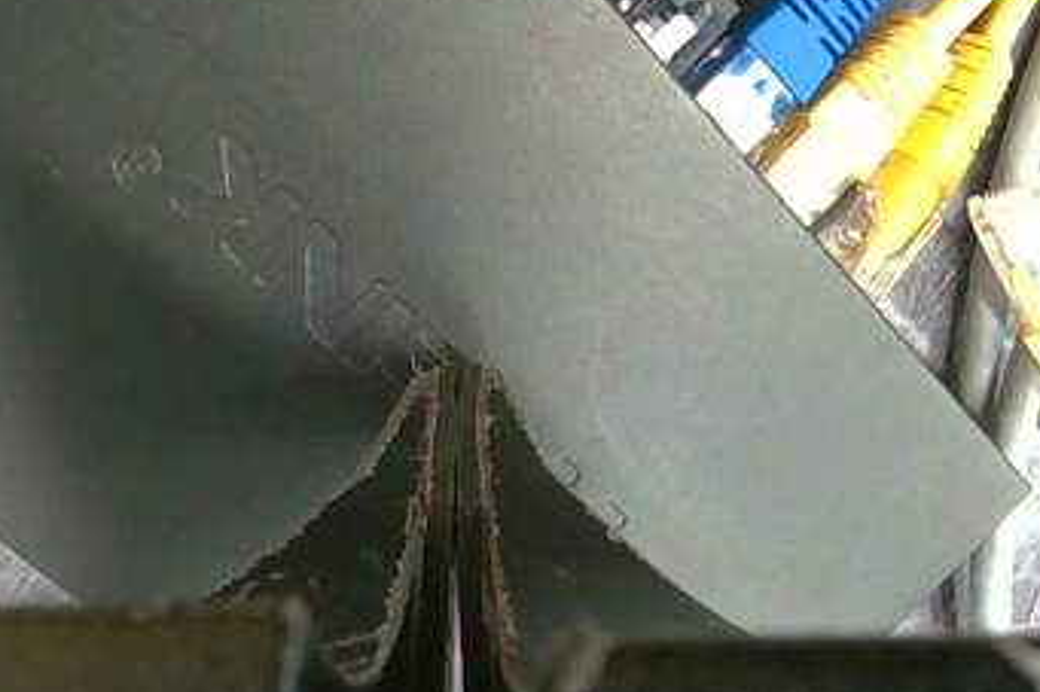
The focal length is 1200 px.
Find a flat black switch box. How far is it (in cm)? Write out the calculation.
Position in the image: (245, 187)
Endpoints: (66, 591), (639, 42)
Size in pixels = √((639 - 66)² + (591 - 42)²) = 794 px
True size ≈ 9.8 cm
Depth = focal length × true size / size in pixels = 1200 × 9.8 / 794 = 14.8 cm
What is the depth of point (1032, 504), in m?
0.206
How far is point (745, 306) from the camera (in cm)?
15.7
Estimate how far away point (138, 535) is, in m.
0.147
